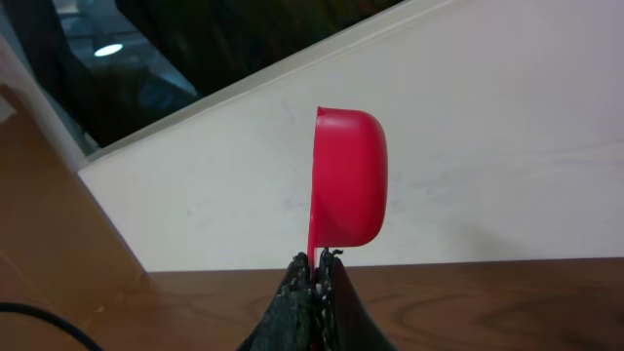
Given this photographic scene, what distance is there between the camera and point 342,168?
0.308ft

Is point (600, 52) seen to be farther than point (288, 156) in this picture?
No

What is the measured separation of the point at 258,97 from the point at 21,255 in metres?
0.72

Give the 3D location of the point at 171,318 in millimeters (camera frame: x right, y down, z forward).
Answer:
(-299, 314, 683)

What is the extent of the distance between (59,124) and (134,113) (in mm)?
225

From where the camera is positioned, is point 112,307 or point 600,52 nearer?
point 600,52

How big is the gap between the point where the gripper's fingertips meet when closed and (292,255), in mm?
569

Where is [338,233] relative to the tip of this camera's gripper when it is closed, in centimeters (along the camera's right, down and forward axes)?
(0.9, -1.7, -0.1)

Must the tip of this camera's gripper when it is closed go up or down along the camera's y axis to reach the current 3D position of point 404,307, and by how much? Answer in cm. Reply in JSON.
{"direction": "down", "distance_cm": 15.7}

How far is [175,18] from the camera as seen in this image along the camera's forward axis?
0.71m

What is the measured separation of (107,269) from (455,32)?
1007 millimetres

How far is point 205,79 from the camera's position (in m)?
0.74

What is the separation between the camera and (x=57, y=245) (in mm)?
808

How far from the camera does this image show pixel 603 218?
38.3 cm

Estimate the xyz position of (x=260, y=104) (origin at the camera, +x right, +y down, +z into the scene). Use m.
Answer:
(-0.077, -0.112, 0.512)

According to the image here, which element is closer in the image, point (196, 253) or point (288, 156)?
point (288, 156)

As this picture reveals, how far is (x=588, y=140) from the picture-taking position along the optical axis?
1.157ft

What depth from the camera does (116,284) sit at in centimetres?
89.9

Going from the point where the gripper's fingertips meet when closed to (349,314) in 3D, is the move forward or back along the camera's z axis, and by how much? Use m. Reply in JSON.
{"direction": "back", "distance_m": 0.030}

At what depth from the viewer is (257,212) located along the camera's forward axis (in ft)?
2.06

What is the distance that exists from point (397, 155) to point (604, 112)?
226mm

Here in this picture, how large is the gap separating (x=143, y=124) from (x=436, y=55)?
73.3 cm

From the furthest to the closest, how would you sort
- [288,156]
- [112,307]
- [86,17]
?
1. [112,307]
2. [86,17]
3. [288,156]

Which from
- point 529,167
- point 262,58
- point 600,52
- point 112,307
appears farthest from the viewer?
point 112,307

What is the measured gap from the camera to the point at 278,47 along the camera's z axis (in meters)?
0.64

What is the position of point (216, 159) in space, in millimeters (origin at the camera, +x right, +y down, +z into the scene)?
(-178, -28, 612)

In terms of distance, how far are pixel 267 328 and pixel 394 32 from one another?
39.5 cm
